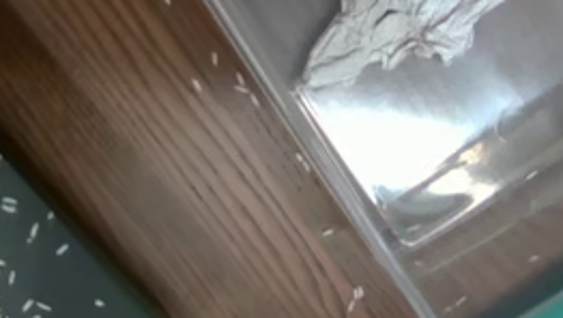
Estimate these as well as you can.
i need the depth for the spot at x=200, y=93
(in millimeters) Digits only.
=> 320
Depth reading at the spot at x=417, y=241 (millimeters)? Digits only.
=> 351
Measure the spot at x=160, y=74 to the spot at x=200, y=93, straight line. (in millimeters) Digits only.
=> 20
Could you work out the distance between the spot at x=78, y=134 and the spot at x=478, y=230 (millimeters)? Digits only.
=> 201
